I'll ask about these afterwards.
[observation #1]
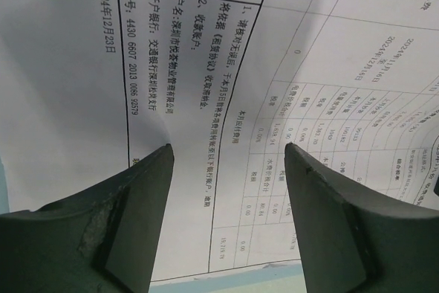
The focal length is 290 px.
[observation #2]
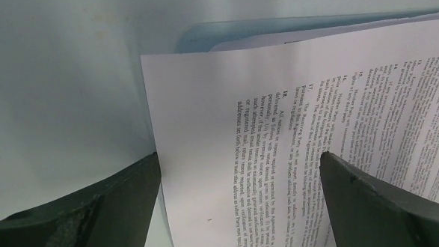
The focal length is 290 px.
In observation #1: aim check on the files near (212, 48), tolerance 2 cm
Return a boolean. false
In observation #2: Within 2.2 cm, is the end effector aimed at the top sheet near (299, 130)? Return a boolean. false
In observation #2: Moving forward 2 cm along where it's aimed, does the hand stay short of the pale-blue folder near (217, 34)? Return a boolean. true
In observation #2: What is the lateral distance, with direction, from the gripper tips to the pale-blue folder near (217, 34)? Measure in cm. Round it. For the pale-blue folder near (217, 34): 1 cm to the left.
